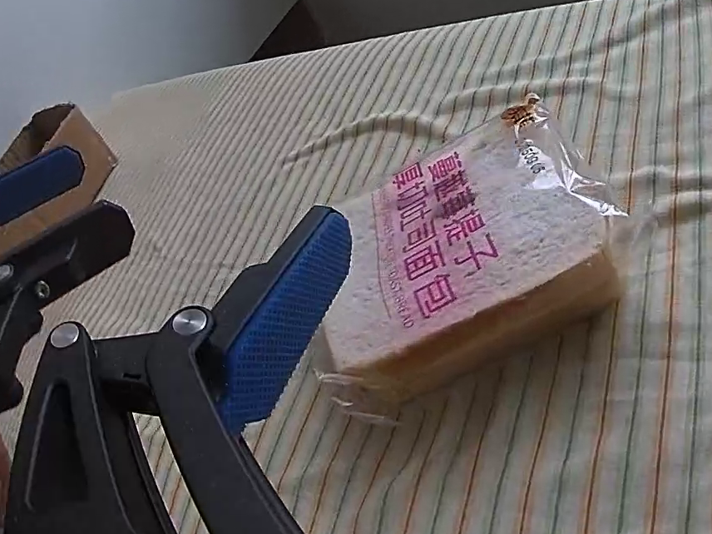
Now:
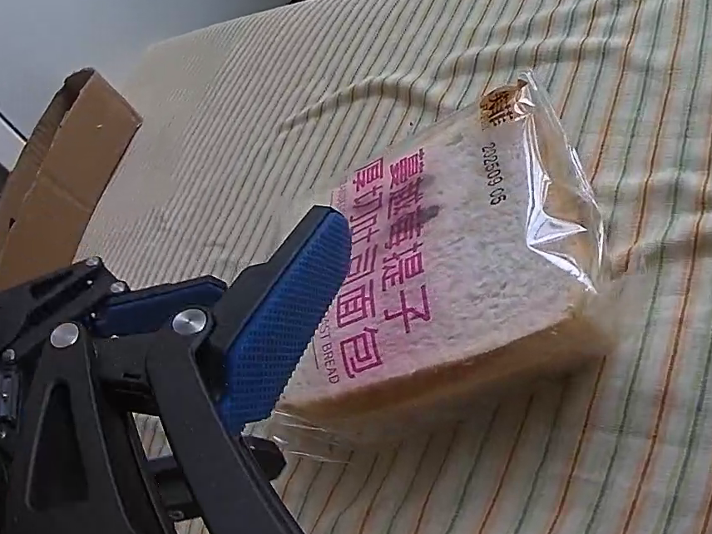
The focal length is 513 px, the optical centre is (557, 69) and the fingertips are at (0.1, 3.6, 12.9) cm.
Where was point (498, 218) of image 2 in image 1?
[528, 195]
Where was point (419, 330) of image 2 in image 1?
[475, 281]
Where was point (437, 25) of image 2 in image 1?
[432, 71]
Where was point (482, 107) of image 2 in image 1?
[503, 118]
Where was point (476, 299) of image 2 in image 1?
[519, 252]
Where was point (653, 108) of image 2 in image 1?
[628, 125]
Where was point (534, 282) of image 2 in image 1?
[566, 233]
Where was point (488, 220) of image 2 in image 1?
[520, 197]
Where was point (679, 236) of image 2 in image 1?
[661, 211]
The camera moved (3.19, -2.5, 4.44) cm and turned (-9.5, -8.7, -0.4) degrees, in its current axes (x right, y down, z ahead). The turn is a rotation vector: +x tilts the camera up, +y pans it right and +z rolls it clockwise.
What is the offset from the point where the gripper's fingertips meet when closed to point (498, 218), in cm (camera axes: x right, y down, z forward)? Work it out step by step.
In image 1: (528, 195)
Lens distortion: small
With the camera's turn undone = (528, 195) rotated by (9.5, 8.7, 0.4) degrees = (605, 108)
Shift in y = 108 - 218 = -110 px
Pixels from centre = 108 - 69 = 39 px
Depth = (focal length * move down - pixels from centre * move ahead) / shift = (513 * (-2.5) - 39 * 4.44) / (-110) = (-1282.5 - 173.16) / (-110) = -1455.66 / (-110) = 13.2 cm
Right of the camera: about -1.6 cm
Down from the camera: about 4.0 cm
From the fingertips = (right, down, depth) - fingertips = (-1.6, 4.0, 13.2) - (0.1, 3.6, 12.9) = (-1.7, 0.4, 0.3) cm
Is that point where the fingertips would close? yes
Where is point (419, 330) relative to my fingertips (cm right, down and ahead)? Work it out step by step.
In image 1: (475, 281)
Lens distortion: too large to triangulate
Depth: about 10.9 cm
Right of the camera: about -3.3 cm
Down from the camera: about 6.3 cm
From the fingertips = (right, down, depth) - fingertips = (-3.3, 6.3, 10.9) - (0.1, 3.6, 12.9) = (-3.4, 2.7, -2.0) cm
Is that point where the fingertips would close? no
